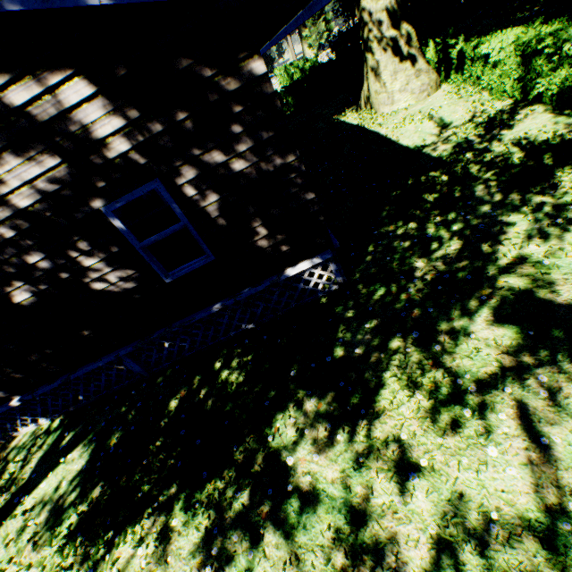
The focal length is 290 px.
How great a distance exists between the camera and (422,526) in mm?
3027

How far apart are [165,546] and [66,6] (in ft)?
21.0

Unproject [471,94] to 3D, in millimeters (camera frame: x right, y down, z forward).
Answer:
(6611, -6834, 10195)

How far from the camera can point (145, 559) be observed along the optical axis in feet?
12.7

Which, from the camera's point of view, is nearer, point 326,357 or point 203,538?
point 203,538

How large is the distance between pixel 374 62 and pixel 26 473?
16.6 metres

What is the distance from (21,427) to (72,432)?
185cm

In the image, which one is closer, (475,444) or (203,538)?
(475,444)

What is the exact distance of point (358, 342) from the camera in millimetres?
5020

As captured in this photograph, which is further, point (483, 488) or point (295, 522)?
point (295, 522)

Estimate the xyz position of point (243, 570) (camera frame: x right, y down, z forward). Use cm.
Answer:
(-50, 336, 338)

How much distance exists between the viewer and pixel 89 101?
366 cm

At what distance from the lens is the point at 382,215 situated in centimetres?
759

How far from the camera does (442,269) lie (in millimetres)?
5438

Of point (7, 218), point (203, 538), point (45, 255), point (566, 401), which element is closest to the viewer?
point (566, 401)

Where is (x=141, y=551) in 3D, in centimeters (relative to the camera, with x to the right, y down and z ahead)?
(-200, 368, 396)

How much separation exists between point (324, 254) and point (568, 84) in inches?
315

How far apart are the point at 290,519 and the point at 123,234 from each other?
4.76 m

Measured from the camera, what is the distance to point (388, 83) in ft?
38.5

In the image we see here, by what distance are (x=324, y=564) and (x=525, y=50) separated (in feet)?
40.7

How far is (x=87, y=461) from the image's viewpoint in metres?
5.60

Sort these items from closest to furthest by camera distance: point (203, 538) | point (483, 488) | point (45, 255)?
point (483, 488), point (203, 538), point (45, 255)

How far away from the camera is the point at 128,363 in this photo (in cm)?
632
